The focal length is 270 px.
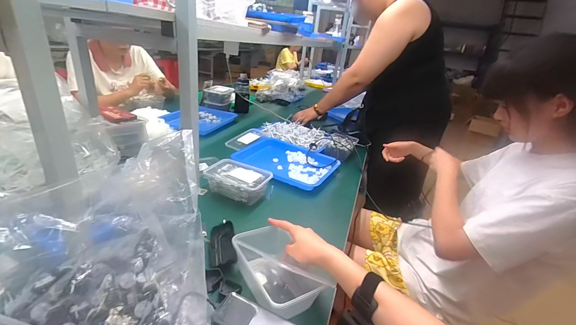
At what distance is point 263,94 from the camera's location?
1.889 metres

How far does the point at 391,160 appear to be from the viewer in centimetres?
105.1

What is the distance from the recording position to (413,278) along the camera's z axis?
80.8cm

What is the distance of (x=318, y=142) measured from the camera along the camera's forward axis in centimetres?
111.5

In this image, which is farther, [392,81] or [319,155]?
[392,81]

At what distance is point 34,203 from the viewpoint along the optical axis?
0.546m

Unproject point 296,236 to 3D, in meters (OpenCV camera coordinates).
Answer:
(0.015, 0.135, 0.497)

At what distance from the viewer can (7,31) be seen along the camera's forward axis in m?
0.329

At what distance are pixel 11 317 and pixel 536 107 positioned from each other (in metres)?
1.072

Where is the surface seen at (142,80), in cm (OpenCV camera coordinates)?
(-66.3, -37.2, 123.5)

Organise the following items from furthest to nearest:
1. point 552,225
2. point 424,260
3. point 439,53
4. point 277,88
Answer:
point 277,88, point 439,53, point 424,260, point 552,225

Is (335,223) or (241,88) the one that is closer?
(335,223)

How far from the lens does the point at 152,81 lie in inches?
53.14

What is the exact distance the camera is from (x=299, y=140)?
3.678ft

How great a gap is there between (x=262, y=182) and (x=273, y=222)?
0.683ft

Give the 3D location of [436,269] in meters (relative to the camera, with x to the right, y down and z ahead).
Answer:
(0.427, 0.307, 0.779)

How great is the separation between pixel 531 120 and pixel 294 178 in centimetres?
66.0

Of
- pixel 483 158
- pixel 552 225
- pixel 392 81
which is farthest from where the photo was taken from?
pixel 392 81

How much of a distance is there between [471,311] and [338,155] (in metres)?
0.612

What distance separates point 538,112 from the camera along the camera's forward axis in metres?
0.661

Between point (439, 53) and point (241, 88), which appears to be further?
point (241, 88)

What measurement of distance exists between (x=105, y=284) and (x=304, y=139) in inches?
33.49

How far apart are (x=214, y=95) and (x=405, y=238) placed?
3.643ft
